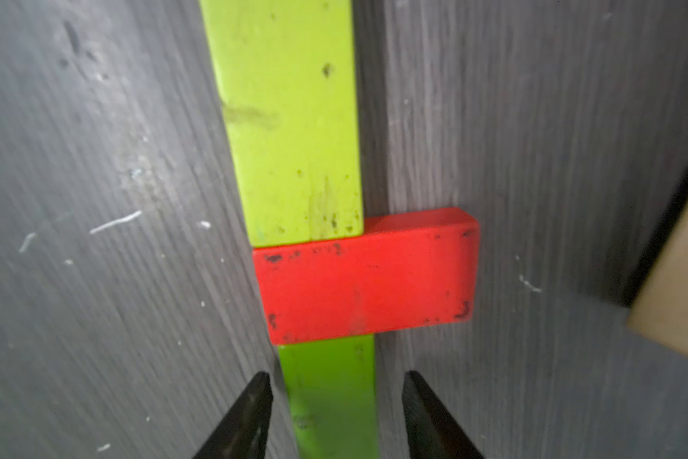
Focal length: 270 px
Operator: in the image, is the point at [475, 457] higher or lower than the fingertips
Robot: Lower.
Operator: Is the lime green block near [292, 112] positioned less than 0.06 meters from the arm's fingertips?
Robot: Nope.
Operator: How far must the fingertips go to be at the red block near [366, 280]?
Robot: 43 millimeters.
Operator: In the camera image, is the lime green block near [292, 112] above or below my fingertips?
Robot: Above.
